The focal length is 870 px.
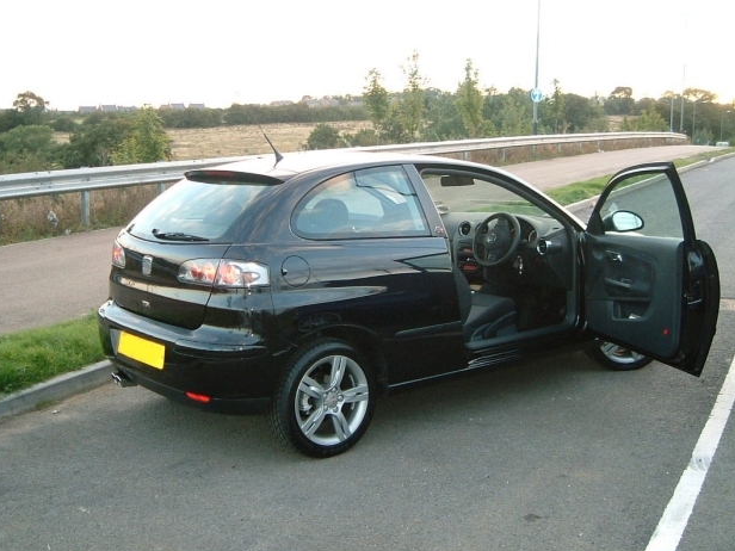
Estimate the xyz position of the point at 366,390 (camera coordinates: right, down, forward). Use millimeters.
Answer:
(-4, 640, 4864)

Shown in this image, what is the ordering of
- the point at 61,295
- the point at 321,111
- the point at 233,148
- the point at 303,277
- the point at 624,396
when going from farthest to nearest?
the point at 321,111 → the point at 233,148 → the point at 61,295 → the point at 624,396 → the point at 303,277

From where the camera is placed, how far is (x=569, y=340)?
19.6 feet

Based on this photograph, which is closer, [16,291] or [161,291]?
[161,291]

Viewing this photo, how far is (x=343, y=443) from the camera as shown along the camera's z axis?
4.79 meters

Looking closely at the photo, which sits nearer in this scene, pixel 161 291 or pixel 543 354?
pixel 161 291

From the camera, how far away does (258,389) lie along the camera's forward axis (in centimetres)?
446

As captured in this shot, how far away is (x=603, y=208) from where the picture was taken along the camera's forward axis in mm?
5870

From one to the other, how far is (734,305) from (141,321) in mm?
5836

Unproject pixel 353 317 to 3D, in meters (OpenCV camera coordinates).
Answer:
(-0.07, 0.23, 4.74)

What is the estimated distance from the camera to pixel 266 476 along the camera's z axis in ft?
14.8

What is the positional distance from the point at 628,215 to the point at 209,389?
2937 millimetres

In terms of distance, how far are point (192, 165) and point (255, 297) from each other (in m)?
10.7

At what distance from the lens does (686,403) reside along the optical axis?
221 inches

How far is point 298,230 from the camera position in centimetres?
469

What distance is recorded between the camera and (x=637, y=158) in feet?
104

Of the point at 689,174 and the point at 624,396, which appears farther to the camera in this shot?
the point at 689,174

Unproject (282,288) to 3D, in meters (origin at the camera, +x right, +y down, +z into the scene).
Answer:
(-0.44, 0.06, 4.50)

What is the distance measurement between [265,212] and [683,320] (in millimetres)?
2530

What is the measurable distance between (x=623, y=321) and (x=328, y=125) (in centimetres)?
2573

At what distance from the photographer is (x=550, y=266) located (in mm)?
5861

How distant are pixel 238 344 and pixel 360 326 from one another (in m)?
0.73

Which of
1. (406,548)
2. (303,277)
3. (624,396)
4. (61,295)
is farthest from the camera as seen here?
(61,295)
